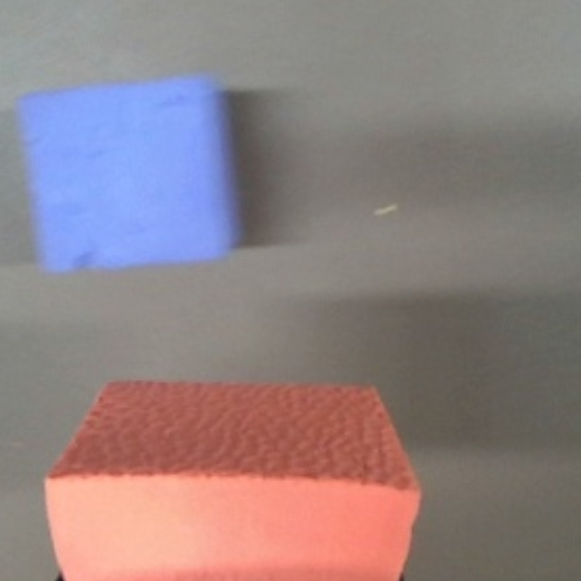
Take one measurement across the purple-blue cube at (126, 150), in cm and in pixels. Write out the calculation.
True size ≈ 5.8 cm
Endpoints: (119, 84), (140, 265)
Apparent size = √((140 - 119)² + (265 - 84)²) = 182 px
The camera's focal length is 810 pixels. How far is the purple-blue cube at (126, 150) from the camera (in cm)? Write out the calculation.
Distance = focal length · true size / apparent size = 810 · 5.8 / 182 = 25.8 cm
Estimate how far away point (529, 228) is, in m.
0.32
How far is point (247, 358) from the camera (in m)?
0.34
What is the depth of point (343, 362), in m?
0.34
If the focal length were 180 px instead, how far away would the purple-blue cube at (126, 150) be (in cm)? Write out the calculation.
Distance = focal length · true size / apparent size = 180 · 5.8 / 182 = 5.7 cm
